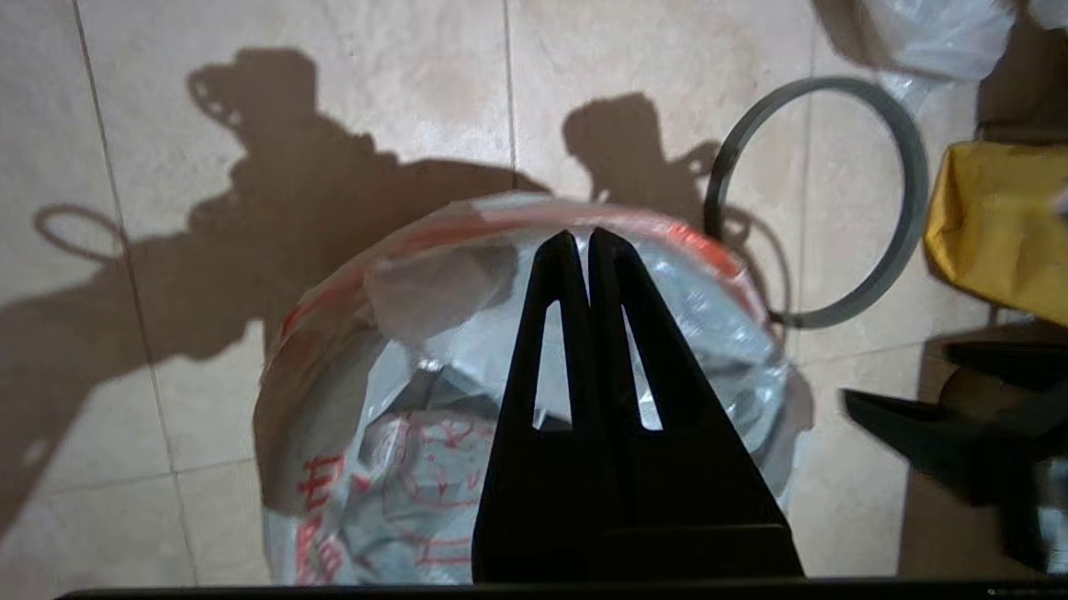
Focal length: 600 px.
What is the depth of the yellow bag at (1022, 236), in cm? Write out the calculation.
True span ≈ 15.0 cm
Edge pixels: (1020, 309), (1025, 147)
Apparent span = √((1025 - 1020)² + (309 - 147)²) = 162 px
Depth = focal length · true span / apparent span = 600 · 15.0 / 162 = 55.6 cm
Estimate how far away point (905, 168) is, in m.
0.599
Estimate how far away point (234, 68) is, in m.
0.454
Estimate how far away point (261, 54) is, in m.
0.457
